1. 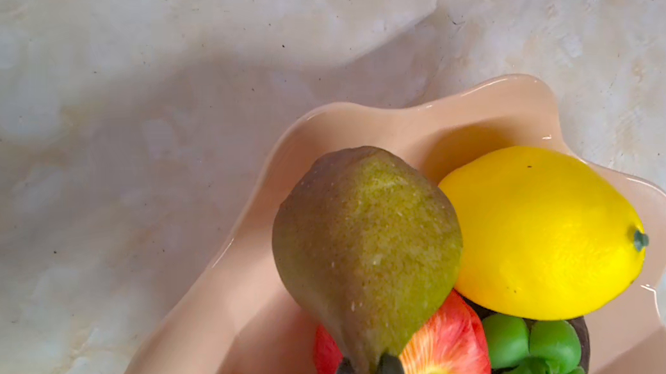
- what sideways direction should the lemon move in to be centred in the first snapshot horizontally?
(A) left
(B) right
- (A) left
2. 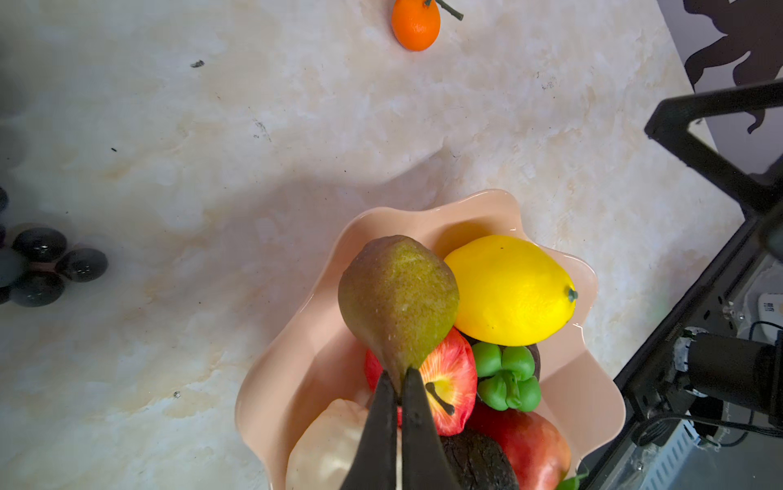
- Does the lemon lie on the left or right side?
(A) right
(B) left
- (A) right
